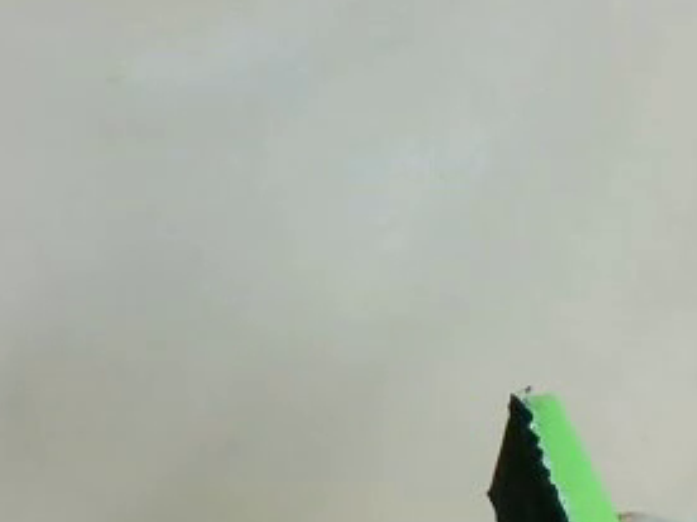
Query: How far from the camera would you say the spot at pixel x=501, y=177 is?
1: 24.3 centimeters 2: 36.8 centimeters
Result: 2: 36.8 centimeters
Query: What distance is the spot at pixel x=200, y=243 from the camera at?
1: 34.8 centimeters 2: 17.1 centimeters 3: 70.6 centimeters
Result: 1: 34.8 centimeters
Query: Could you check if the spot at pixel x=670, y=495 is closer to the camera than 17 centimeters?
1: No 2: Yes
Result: 1: No
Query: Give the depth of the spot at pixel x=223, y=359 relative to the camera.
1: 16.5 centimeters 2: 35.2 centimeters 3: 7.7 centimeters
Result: 2: 35.2 centimeters
